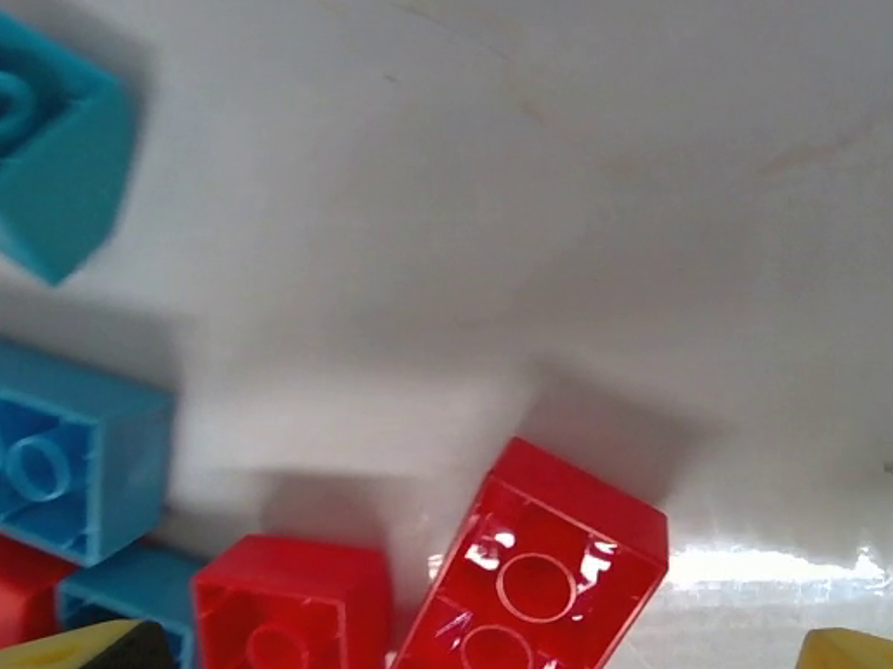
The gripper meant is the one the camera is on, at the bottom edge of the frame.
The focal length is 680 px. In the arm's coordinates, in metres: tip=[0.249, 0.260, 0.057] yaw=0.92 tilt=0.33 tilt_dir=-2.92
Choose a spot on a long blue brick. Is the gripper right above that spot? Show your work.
Long blue brick: at (141, 581)
Going straight down, the gripper lands at: (511, 589)
Offset right in the picture ≈ -0.080 m
Offset up in the picture ≈ -0.015 m
Picture right, in the arm's axes = (cos(yaw), sin(yaw)) = (cos(0.92), sin(0.92)) = (0.606, 0.796)
Picture up, in the arm's axes = (-sin(yaw), cos(yaw)) = (-0.796, 0.606)
Move = offset right × picture right + offset up × picture up = -0.080 × (0.606, 0.796) + (-0.015) × (-0.796, 0.606) = (-0.037, -0.073) m
New position = tip + move = (0.249, 0.260) + (-0.037, -0.073) = (0.212, 0.187) m
Length of the move = √((-0.037)² + (-0.073)²) = 0.082 m
Lined up (within 0.02 m)? 0.082 ≥ 0.02, so no
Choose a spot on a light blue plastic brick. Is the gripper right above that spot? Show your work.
Light blue plastic brick: at (26, 125)
Going straight down, the gripper lands at: (511, 589)
Offset right in the picture ≈ -0.088 m
Offset up in the picture ≈ 0.075 m
Picture right, in the arm's axes = (cos(yaw), sin(yaw)) = (cos(0.92), sin(0.92)) = (0.606, 0.796)
Picture up, in the arm's axes = (-sin(yaw), cos(yaw)) = (-0.796, 0.606)
Move = offset right × picture right + offset up × picture up = -0.088 × (0.606, 0.796) + 0.075 × (-0.796, 0.606) = (-0.113, -0.025) m
New position = tip + move = (0.249, 0.260) + (-0.113, -0.025) = (0.136, 0.235) m
Length of the move = √((-0.113)² + (-0.025)²) = 0.116 m
Lined up (within 0.02 m)? 0.116 ≥ 0.02, so no
